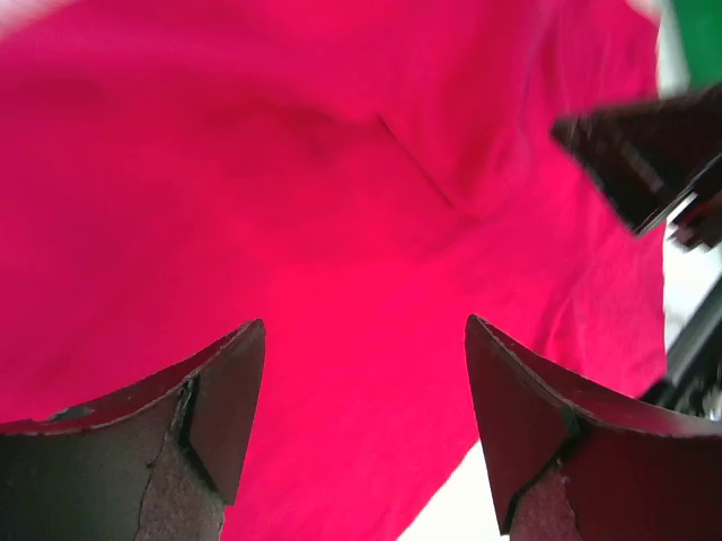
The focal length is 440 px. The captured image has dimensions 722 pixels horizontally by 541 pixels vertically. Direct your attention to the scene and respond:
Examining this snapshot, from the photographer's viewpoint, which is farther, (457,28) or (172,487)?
(457,28)

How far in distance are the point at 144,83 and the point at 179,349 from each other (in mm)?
123

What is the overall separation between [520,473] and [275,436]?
0.18 m

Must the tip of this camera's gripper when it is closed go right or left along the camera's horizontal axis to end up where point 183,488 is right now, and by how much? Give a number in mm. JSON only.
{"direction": "left", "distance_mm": 34}

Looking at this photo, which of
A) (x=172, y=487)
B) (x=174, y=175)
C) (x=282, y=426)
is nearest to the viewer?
(x=172, y=487)

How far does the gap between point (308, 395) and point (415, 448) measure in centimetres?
9.6

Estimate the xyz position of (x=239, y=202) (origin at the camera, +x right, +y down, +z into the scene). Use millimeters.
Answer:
(-63, -35, 218)

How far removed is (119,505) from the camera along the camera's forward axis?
64 millimetres

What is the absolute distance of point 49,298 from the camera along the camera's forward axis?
186 millimetres

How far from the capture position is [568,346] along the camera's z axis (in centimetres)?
36.8

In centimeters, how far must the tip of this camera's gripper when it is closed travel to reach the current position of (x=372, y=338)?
12.3

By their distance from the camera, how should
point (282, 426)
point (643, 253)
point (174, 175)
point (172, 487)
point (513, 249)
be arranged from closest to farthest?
point (172, 487) → point (174, 175) → point (282, 426) → point (513, 249) → point (643, 253)

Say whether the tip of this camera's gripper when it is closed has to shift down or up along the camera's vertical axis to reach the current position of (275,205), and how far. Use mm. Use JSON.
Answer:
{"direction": "up", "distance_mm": 53}

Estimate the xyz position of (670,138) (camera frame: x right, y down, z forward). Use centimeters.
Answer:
(13.6, -6.0, 19.5)

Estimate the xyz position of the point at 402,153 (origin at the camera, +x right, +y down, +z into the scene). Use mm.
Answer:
(20, -68, 255)

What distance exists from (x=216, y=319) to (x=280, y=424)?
0.239 ft

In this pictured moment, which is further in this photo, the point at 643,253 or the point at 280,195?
the point at 643,253

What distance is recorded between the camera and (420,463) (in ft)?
1.01

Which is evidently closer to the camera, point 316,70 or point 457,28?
point 316,70

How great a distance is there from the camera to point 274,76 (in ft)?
0.70

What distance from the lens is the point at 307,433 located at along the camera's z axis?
0.26 meters

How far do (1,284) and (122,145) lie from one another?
74 mm

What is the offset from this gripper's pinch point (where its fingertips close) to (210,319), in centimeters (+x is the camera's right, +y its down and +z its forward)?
(-7.7, 0.5, 7.2)

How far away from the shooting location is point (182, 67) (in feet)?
0.64

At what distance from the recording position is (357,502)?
28.5cm

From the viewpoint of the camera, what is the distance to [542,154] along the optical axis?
0.32 meters

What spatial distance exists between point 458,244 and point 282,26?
0.536 feet
